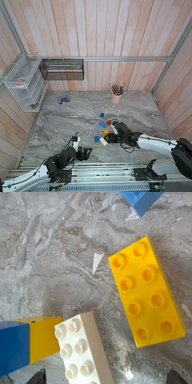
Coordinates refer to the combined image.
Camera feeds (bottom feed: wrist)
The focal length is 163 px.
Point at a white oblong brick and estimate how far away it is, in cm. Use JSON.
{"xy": [84, 358], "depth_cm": 13.0}
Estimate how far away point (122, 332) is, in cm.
13.7
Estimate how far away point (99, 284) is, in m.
0.15
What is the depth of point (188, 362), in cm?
11.3
